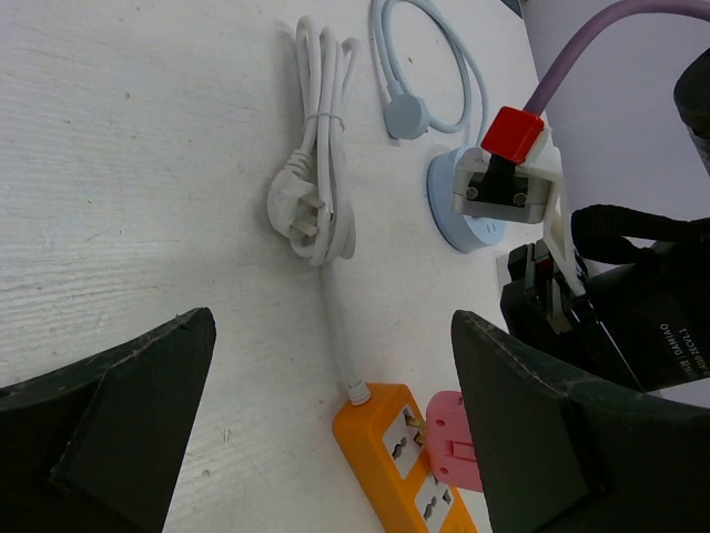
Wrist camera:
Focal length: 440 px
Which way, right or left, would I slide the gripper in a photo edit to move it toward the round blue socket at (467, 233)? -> right
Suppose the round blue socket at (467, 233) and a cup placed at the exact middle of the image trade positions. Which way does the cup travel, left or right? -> right
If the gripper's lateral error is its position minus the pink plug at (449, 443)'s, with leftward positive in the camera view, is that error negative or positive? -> positive
